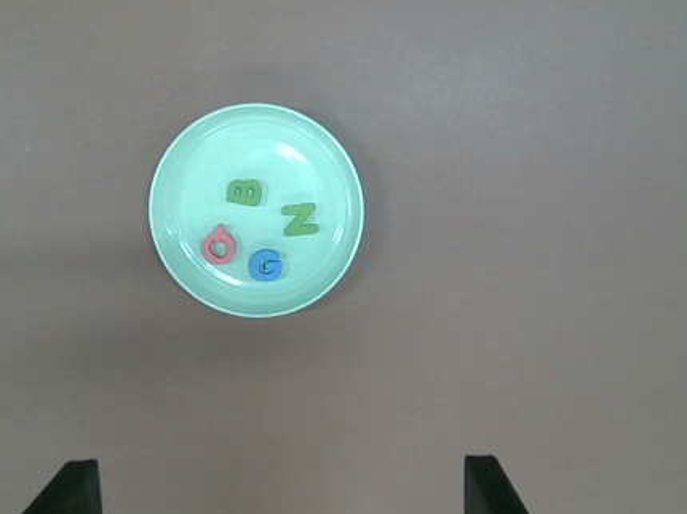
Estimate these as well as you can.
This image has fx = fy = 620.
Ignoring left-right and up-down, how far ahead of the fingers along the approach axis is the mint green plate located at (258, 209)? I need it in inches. 17.2 in
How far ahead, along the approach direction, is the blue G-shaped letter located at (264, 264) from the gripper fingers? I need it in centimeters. 43.3 cm
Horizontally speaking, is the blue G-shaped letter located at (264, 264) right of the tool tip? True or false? false
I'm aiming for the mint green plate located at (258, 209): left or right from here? left
